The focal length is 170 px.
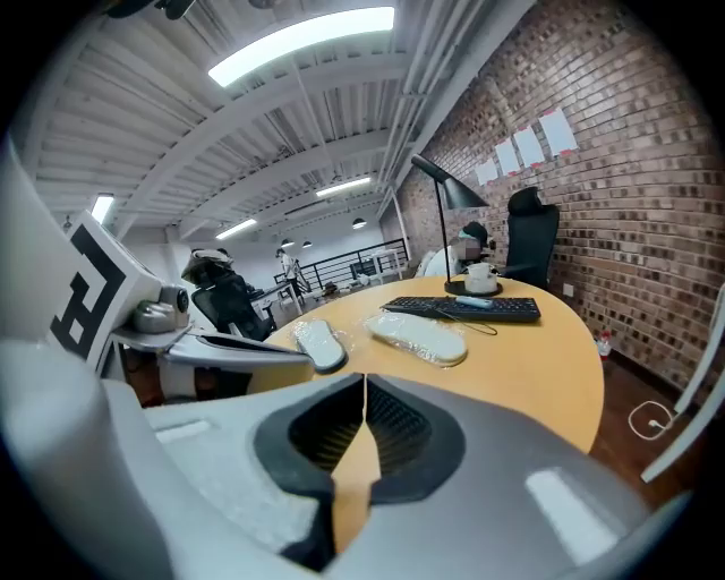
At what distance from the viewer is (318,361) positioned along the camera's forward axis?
36.6cm

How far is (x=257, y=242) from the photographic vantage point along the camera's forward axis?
4914mm

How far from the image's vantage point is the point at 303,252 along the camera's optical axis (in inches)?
198.46

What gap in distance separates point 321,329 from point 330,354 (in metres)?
0.129

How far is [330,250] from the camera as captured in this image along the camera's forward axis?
509.1 cm

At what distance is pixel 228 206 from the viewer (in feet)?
8.904

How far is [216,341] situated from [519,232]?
155.1 cm

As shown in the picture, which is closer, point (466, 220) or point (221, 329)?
point (221, 329)

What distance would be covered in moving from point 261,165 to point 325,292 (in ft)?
10.587

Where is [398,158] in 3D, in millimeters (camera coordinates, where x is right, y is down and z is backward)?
(695, -2701, -2958)

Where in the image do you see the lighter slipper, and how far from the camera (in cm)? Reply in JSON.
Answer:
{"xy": [419, 335], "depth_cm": 34.9}

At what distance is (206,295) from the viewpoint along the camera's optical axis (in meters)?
1.119

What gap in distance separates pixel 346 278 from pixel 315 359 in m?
4.748

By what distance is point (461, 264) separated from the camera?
125.8 centimetres

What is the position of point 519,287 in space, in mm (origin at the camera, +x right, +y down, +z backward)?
(524, -9, -460)

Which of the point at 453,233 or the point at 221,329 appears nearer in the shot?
the point at 221,329

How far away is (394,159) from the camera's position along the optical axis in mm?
2981

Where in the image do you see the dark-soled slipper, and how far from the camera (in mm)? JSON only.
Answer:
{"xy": [321, 343], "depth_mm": 427}

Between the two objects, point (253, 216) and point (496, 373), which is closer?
point (496, 373)
